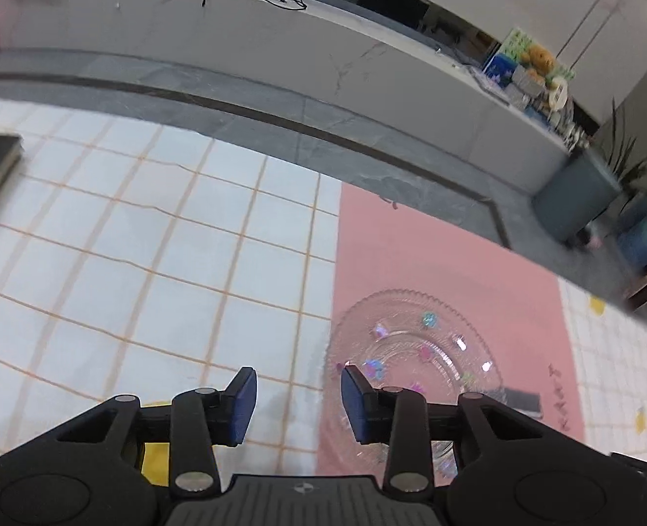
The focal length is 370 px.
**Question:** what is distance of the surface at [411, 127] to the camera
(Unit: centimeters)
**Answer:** Estimated at 130.3 centimeters.

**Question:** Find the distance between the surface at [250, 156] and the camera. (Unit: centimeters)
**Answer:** Estimated at 30.7 centimeters.

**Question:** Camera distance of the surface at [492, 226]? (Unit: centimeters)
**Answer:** Maybe 121.2 centimeters.

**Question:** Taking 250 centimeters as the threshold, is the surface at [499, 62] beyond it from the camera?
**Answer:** no

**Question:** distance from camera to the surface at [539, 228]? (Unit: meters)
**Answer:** Depth: 1.388 meters.

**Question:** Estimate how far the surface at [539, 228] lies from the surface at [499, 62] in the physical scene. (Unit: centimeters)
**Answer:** Around 72.7 centimeters.

